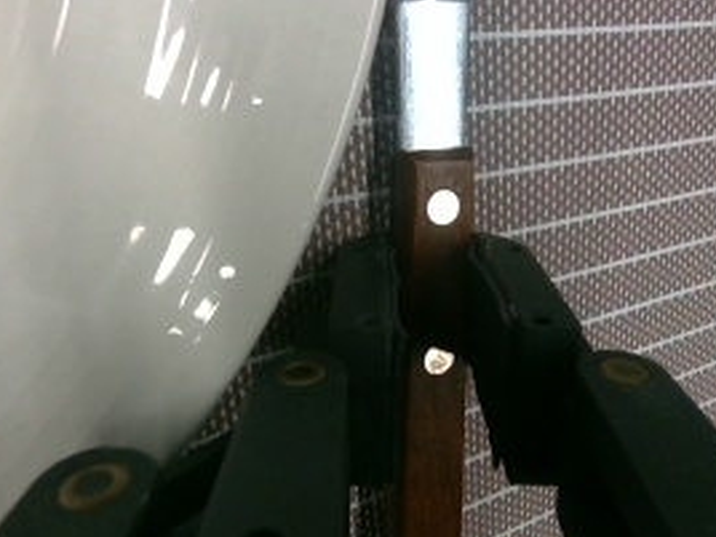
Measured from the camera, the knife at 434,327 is 9 cm away.
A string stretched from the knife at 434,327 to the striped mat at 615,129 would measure 7 cm.
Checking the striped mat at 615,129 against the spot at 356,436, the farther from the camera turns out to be the striped mat at 615,129.
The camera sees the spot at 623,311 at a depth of 14 cm.
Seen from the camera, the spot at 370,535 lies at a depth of 11 cm.
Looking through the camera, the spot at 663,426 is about 6 cm away.
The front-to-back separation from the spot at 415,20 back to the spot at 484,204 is 3 cm.
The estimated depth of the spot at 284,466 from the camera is 6 cm.
